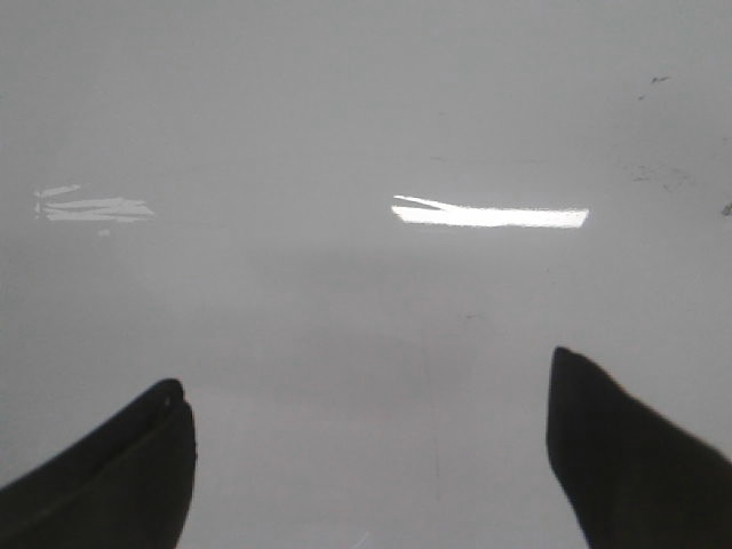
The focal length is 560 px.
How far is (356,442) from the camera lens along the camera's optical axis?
0.368 m

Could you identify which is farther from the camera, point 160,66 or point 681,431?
point 160,66

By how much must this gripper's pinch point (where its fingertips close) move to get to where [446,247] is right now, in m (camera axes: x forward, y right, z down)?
(0.238, 0.050, -0.041)

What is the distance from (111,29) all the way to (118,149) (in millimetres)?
78

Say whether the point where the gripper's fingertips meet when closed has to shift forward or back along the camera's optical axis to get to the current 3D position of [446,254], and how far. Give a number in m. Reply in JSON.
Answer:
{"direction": "forward", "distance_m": 0.238}

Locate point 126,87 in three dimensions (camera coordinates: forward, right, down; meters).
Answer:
(0.377, -0.156, -0.115)

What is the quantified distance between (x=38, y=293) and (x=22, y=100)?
0.132m

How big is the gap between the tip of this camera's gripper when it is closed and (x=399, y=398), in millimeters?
253

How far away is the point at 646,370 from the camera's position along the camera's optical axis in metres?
0.341

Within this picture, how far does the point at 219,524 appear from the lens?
0.385 meters

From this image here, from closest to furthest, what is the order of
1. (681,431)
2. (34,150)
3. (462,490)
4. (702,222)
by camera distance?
(681,431) < (702,222) < (462,490) < (34,150)

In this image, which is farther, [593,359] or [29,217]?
[29,217]

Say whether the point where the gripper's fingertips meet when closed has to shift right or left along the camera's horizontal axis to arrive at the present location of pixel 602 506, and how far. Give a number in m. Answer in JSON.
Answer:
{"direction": "right", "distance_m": 0.037}

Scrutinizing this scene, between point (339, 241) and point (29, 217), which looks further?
point (29, 217)

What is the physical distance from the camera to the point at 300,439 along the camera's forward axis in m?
0.373

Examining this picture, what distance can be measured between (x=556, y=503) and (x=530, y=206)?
0.185m

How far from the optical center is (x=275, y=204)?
36.8 cm

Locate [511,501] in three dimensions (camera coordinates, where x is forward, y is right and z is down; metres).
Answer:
(0.356, 0.094, 0.151)

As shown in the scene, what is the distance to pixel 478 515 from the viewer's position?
360mm

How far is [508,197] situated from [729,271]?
134 mm

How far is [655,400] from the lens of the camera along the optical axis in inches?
13.45

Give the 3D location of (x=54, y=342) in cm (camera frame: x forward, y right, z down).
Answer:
(39.5, -21.4, 5.7)

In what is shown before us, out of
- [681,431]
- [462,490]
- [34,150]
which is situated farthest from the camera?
[34,150]

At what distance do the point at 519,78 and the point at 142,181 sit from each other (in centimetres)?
25.2

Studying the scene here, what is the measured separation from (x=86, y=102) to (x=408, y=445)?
312 mm

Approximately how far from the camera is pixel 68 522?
0.233 ft

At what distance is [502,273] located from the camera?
1.149 feet
